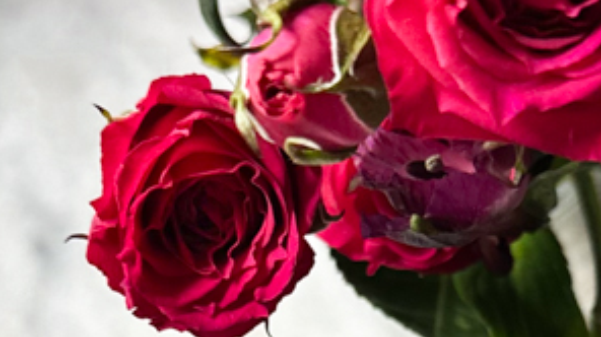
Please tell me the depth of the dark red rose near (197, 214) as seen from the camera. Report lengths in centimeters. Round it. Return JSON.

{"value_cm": 32}

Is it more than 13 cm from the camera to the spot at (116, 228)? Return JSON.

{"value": true}

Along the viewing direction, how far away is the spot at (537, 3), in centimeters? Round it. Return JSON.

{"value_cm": 28}

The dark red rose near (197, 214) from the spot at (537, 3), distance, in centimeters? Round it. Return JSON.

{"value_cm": 8}

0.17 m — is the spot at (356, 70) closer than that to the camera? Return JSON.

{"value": false}

